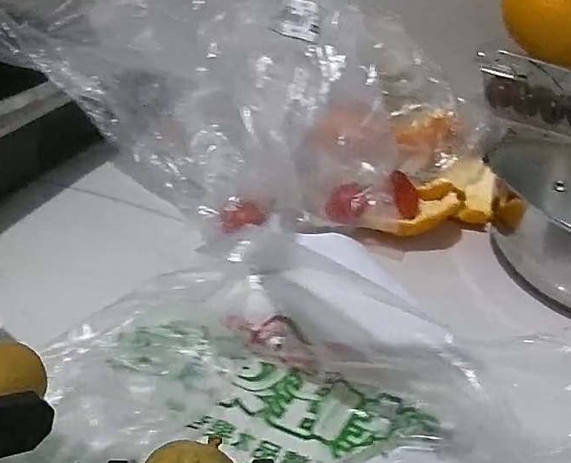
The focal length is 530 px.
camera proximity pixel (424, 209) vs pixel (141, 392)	pixel (141, 392)
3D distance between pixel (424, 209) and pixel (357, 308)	175 millimeters
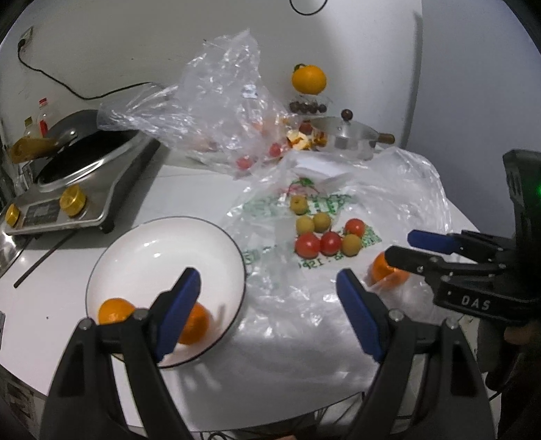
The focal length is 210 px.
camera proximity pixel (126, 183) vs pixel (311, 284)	pixel (311, 284)
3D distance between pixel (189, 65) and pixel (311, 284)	338 millimeters
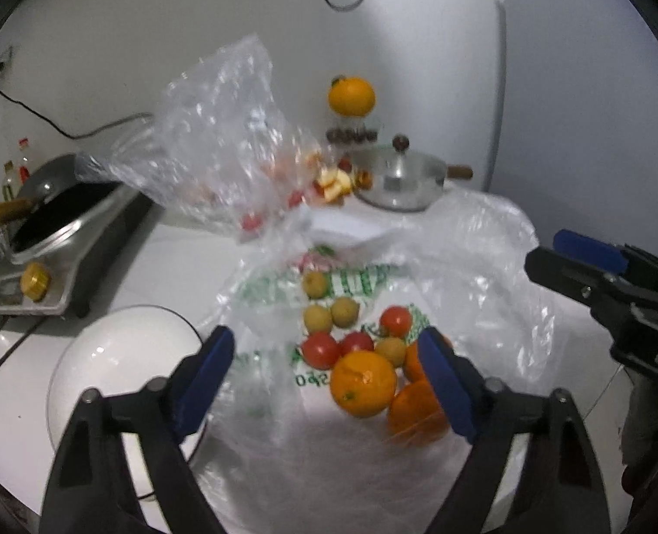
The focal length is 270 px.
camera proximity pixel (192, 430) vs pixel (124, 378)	pixel (192, 430)
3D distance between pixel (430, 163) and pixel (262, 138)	271 millimeters
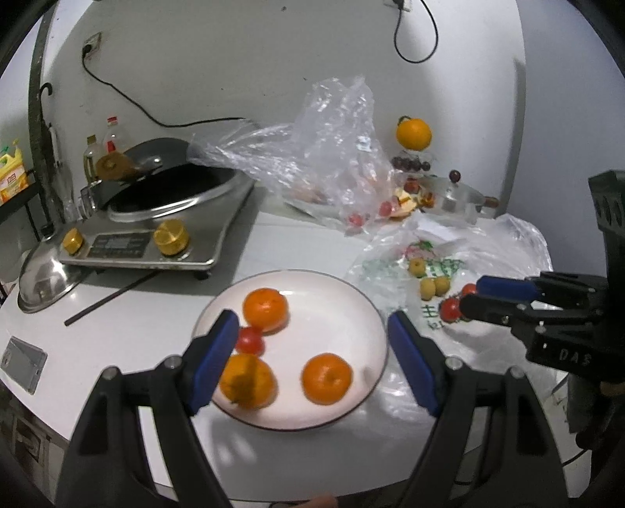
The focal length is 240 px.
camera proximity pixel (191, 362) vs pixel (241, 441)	pixel (191, 362)
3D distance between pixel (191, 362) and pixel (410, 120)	663 millimeters
